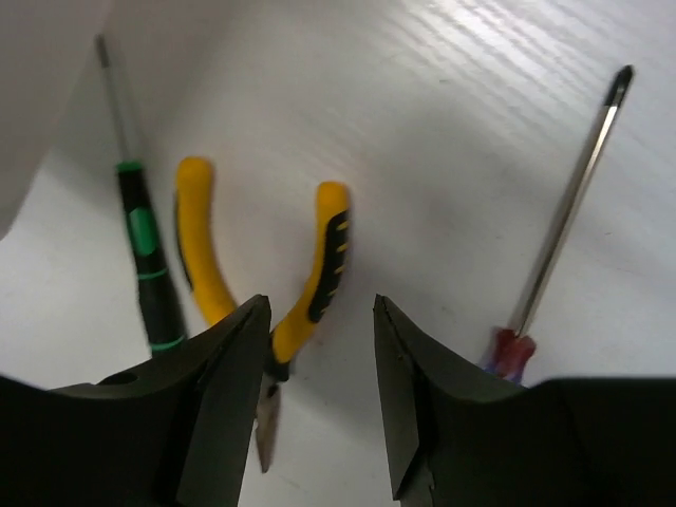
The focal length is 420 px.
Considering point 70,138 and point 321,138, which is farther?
point 70,138

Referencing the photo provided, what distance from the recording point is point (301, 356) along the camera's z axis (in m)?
0.196

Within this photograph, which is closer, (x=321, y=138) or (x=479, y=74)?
(x=479, y=74)

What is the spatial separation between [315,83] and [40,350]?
221mm

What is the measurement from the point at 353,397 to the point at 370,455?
3.6 centimetres

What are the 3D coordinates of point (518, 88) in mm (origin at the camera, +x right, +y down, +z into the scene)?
(59, -57, 135)

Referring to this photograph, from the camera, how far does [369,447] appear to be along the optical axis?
20.7 centimetres

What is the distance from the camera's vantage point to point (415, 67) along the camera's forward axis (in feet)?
0.459

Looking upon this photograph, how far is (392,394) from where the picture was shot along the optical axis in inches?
3.99

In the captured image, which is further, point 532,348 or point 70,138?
point 70,138

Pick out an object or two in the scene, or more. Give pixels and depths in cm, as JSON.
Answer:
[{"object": "thin dark-green screwdriver", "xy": [145, 254], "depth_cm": 18.3}, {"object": "red-and-blue handle", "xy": [511, 355], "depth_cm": 16.0}]

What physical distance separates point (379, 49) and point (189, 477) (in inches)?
5.35

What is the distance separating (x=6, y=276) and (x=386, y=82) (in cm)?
22.4

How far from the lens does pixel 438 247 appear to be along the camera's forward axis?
161 mm

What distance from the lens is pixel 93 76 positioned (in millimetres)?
168

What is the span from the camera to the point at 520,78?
0.134 m

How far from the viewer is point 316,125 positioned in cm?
15.5

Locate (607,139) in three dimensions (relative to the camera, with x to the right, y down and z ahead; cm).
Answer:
(8.8, -3.9, 13.4)
